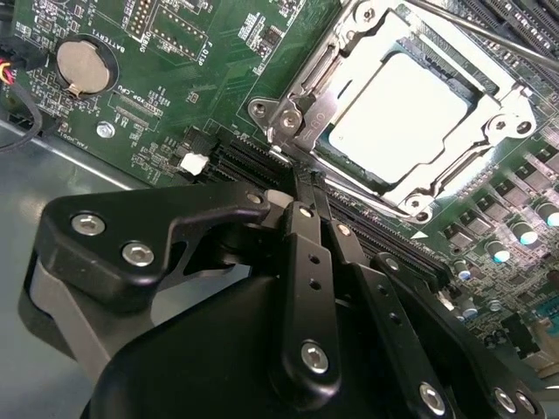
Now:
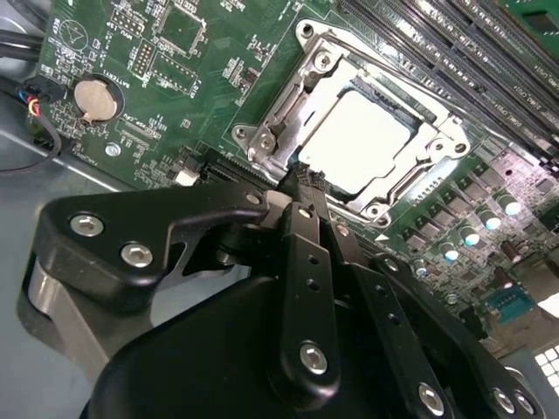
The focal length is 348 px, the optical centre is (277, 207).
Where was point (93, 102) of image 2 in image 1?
[80, 70]
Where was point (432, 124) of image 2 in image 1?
[494, 97]
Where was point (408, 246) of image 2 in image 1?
[450, 245]
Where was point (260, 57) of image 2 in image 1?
[286, 11]
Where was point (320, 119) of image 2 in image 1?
[357, 89]
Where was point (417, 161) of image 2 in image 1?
[471, 144]
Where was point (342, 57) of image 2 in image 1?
[390, 10]
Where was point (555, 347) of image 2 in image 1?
out of view
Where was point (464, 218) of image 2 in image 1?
[517, 213]
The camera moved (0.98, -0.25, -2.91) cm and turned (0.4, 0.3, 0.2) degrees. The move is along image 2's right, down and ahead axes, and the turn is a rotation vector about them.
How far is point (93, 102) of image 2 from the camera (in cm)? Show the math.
In image 1: (80, 70)
Lens distortion: small
Without the rotation = (80, 70) rotated by (-0.4, -0.3, -0.2) degrees = (78, 73)
Shift in y = 73 - 102 = -29 px
Pixels from centre = 73 - 207 = -134 px
Depth = (focal length × move down - pixels from centre × move ahead) / shift = (348 × (-0.25) - (-134) × (-2.91)) / (-29) = (-87 - 389.94) / (-29) = -476.94 / (-29) = 16.4 cm
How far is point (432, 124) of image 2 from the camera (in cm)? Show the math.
In image 1: (494, 97)
Lens distortion: small
Without the rotation = (494, 97) rotated by (-0.4, -0.3, -0.2) degrees = (491, 99)
Shift in x = 491 - 432 = 59 px
Pixels from centre = 491 - 277 = 214 px
Depth = (focal length × move right - pixels from centre × move ahead) / shift = (348 × 0.98 - 214 × (-2.91)) / 59 = (341.04 - (-622.74)) / 59 = 963.78 / 59 = 16.3 cm
